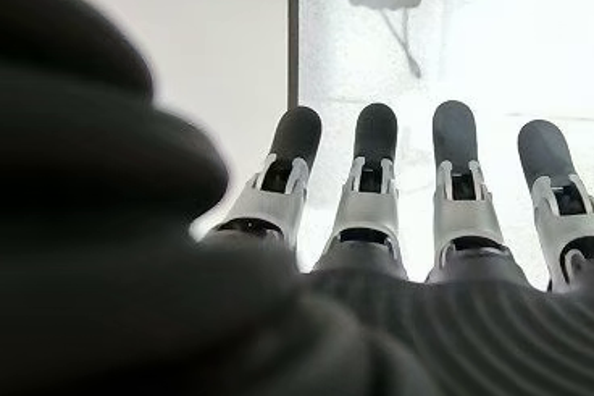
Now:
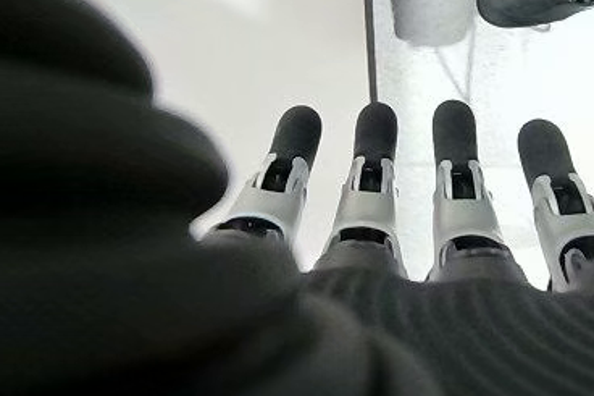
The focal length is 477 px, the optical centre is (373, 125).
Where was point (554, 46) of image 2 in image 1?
out of view
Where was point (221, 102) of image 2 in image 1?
[122, 4]
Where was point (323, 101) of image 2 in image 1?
[239, 23]
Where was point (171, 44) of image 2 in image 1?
out of view
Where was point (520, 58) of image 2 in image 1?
[442, 2]
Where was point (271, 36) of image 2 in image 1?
out of view
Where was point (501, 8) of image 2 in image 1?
out of view
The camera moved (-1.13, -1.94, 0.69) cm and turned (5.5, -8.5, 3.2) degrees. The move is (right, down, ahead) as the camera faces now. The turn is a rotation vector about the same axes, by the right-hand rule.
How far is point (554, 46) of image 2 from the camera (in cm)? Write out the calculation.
In image 1: out of view, so can't triangulate
Estimated depth ≈ 51.4 cm
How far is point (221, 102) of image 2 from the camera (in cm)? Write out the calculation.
In image 1: (122, 4)
Lens distortion: small
With the camera's turn undone = (122, 4) rotated by (-5.5, 8.5, -3.2) degrees = (205, 69)
Parallax in y = 69 - 102 = -33 px
Pixels from centre = 69 - 125 = -56 px
Depth = (focal length * move down - pixels from centre * move ahead) / parallax = (477 * (-1.94) - (-56) * 0.69) / (-33) = (-925.38 - (-38.64)) / (-33) = -886.74 / (-33) = 26.9 cm
